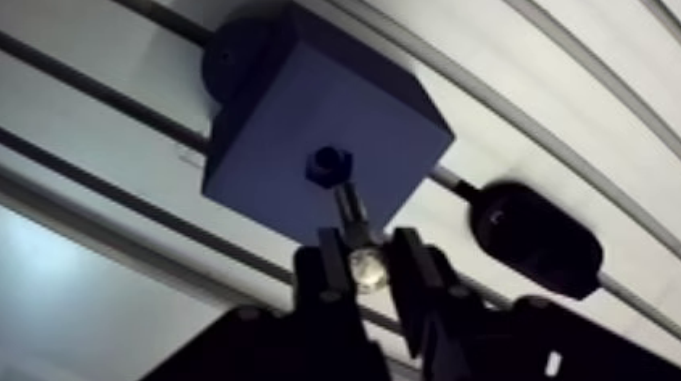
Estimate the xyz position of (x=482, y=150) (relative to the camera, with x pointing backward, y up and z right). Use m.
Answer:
(-0.329, 0.022, 0.077)

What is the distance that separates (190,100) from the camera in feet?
0.970

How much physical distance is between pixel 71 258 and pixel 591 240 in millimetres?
307

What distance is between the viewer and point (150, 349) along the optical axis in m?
0.360

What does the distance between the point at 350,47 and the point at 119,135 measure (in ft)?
0.418

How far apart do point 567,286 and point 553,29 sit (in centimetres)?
14.7

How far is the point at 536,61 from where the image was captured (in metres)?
0.306

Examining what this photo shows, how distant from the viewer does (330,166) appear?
250mm

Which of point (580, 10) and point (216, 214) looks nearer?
point (580, 10)

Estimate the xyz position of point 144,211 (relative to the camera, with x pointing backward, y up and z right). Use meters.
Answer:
(-0.327, -0.012, -0.107)

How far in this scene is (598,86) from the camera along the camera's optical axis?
317 millimetres

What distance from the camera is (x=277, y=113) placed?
9.01 inches

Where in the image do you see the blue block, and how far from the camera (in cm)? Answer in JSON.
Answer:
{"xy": [295, 110], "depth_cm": 22.9}

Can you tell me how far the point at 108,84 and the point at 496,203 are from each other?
21.4 centimetres

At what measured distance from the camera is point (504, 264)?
356 mm

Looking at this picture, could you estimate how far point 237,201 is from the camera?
9.68 inches

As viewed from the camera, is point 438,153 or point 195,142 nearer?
point 438,153

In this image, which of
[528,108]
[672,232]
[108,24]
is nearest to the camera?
[108,24]
